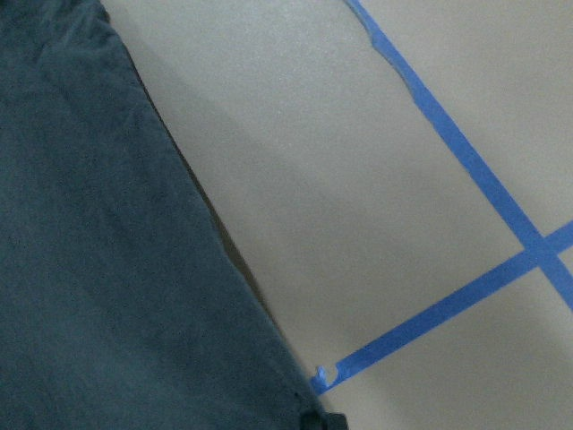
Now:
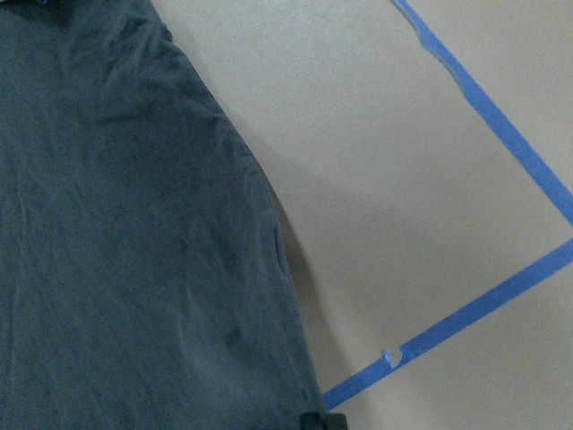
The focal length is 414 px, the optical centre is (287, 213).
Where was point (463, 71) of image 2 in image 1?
[413, 75]
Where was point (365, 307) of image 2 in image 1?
[303, 320]
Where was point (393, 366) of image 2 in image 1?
[328, 384]
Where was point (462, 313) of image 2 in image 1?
[404, 329]
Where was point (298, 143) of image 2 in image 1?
[242, 142]
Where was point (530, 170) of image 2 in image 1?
[478, 180]
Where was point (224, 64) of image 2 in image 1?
[169, 57]
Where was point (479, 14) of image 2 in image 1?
[432, 18]
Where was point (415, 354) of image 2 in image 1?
[351, 372]
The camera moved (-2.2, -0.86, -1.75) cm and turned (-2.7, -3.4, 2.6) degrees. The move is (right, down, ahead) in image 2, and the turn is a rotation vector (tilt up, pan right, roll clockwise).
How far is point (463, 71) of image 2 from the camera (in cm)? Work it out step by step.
Match in image 1: (413, 75)
Lens distortion: small
With the camera's turn undone = (413, 75) rotated by (2.7, 3.4, -2.6) degrees = (436, 44)
Shift in x = 436 - 463 = -27 px
Pixels from centre = 436 - 287 = 149 px
Depth = (focal length * move right - pixels from centre * move ahead) / shift = (414 * (-2.2) - 149 * (-1.75)) / (-27) = (-910.8 - (-260.75)) / (-27) = -650.05 / (-27) = 24.1 cm
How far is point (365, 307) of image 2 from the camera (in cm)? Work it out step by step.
Match in image 1: (303, 320)
Lens distortion: small
With the camera's turn undone = (303, 320) rotated by (2.7, 3.4, -2.6) degrees = (332, 298)
Shift in x = 332 - 365 = -33 px
Pixels from centre = 332 - 287 = 45 px
Depth = (focal length * move right - pixels from centre * move ahead) / shift = (414 * (-2.2) - 45 * (-1.75)) / (-33) = (-910.8 - (-78.75)) / (-33) = -832.05 / (-33) = 25.2 cm
